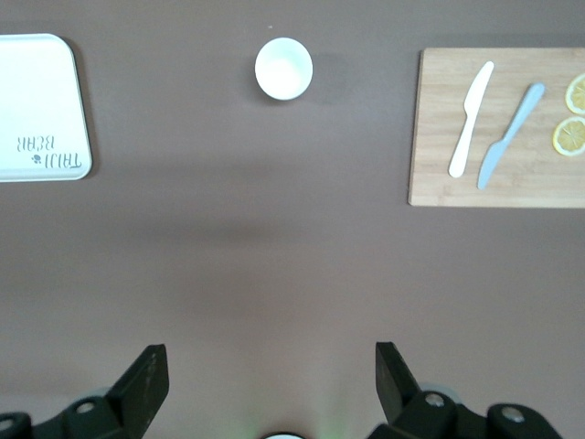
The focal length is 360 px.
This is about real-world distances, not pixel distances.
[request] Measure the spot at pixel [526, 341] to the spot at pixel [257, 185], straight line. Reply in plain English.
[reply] The spot at pixel [526, 341] and the spot at pixel [257, 185] are 57.0 centimetres apart.
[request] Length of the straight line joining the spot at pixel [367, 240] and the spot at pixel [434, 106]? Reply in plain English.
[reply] The distance from the spot at pixel [367, 240] to the spot at pixel [434, 106] is 23.8 centimetres.
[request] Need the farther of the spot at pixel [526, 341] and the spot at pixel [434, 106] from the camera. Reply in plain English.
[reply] From the camera's viewpoint, the farther of the spot at pixel [526, 341] and the spot at pixel [434, 106] is the spot at pixel [526, 341].
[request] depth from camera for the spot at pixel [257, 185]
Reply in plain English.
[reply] The range from the camera to the spot at pixel [257, 185] is 58.8 centimetres.
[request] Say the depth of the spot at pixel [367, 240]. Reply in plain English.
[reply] The spot at pixel [367, 240] is at a depth of 60.8 centimetres.
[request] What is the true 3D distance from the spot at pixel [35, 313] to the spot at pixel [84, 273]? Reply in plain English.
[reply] The straight-line distance between the spot at pixel [35, 313] and the spot at pixel [84, 273] is 13.4 centimetres.
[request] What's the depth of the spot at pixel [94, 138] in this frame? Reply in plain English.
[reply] The depth of the spot at pixel [94, 138] is 57.5 centimetres.
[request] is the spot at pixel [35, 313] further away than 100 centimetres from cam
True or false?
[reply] False.
